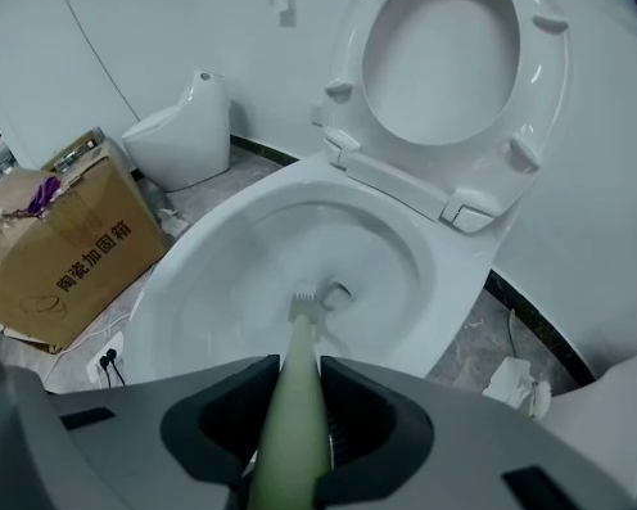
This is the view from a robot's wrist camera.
Give me the range from the camera to pixel (348, 197). I need it in inches. No need to be exact.
=> 13 inches
Is pixel (478, 240) more remote from the camera than pixel (170, 203)?
=> nope
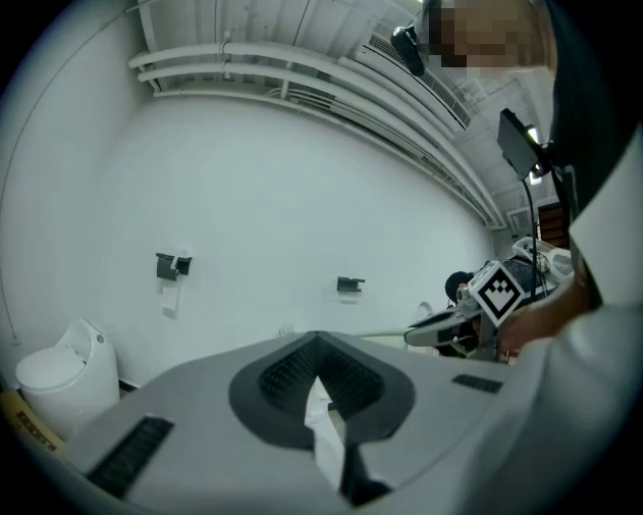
Give me the range from the camera to pixel (445, 203). I need it in inches. No need to be exact.
=> 74 inches
Is pixel (218, 173) more remote from the camera than pixel (318, 154)?
=> nope
